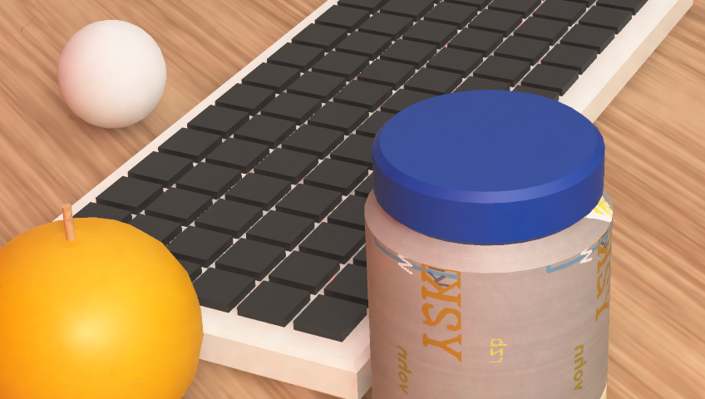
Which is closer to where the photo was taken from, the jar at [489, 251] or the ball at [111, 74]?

the jar

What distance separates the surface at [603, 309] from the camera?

0.475 m

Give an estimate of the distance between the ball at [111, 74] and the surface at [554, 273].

0.258 m

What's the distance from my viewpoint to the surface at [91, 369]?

0.484 m

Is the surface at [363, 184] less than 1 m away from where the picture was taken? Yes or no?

yes

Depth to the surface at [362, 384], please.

0.530 m

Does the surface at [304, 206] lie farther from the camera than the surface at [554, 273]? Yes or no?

yes

